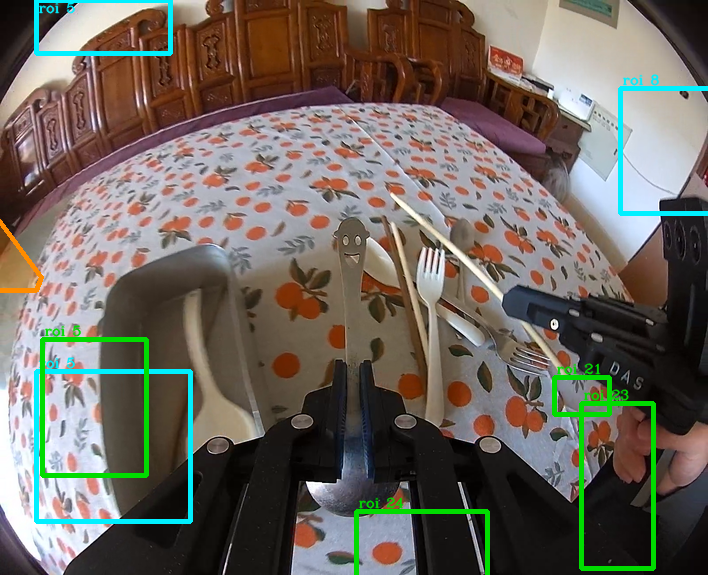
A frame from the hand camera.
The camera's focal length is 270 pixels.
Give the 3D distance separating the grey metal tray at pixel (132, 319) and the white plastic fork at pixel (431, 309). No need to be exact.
27 centimeters.
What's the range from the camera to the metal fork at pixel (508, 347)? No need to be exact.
22 centimeters.
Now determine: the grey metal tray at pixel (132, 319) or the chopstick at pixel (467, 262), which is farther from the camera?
The chopstick.
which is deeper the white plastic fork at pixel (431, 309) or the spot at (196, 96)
The spot at (196, 96).
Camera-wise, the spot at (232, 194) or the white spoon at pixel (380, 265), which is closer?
The white spoon at pixel (380, 265).
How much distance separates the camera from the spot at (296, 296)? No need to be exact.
24 centimeters.
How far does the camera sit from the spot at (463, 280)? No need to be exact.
26 centimeters.
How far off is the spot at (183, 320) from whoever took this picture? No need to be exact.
21 centimeters.
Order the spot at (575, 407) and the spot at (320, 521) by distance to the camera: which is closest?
The spot at (320, 521).
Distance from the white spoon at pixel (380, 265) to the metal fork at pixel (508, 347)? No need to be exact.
14 centimeters.
